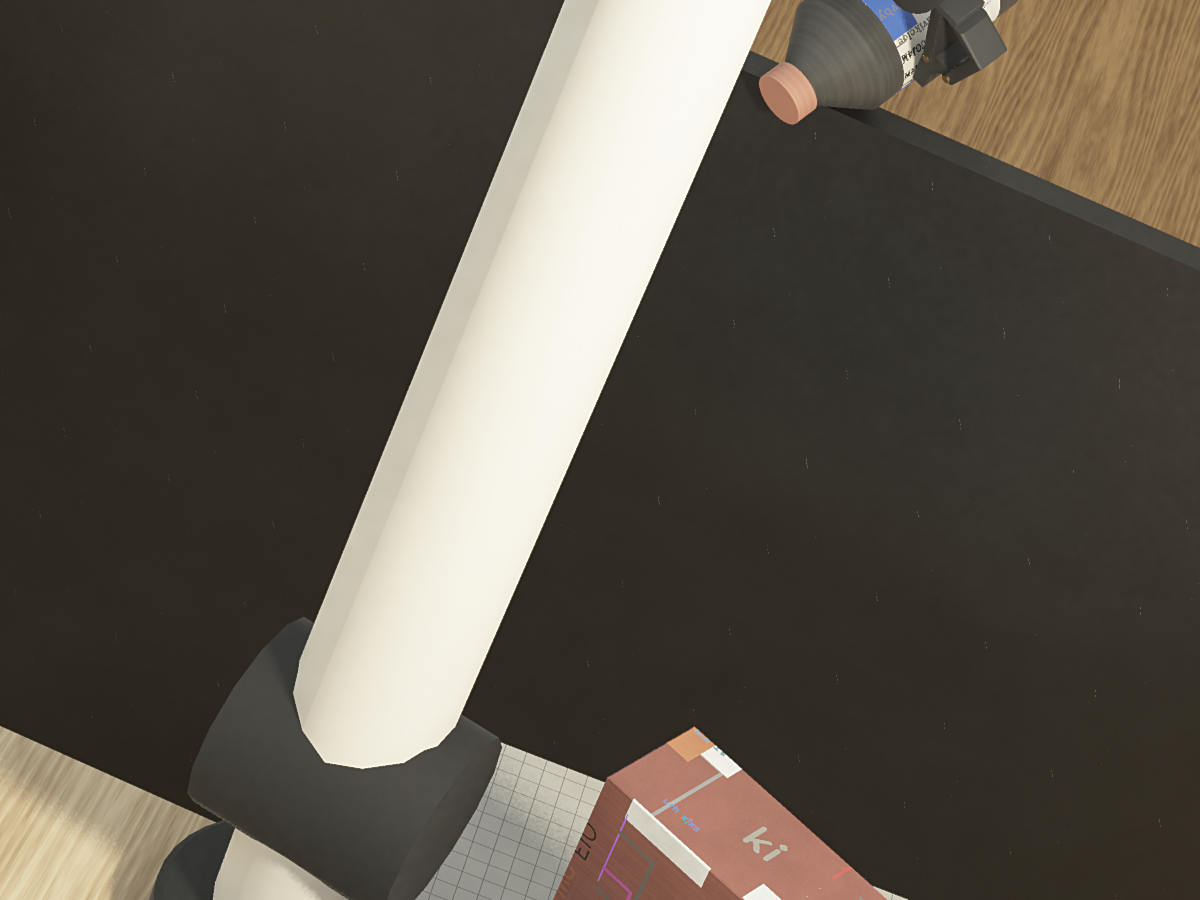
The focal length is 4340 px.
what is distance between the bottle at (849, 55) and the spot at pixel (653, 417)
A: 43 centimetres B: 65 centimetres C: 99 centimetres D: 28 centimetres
D
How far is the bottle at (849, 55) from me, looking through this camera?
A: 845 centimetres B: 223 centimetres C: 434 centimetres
B
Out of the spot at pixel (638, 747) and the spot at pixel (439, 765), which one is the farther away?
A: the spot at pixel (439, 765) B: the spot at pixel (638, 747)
B
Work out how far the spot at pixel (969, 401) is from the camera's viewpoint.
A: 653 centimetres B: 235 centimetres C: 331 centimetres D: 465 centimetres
B
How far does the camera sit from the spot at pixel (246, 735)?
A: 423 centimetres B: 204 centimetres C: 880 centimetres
B
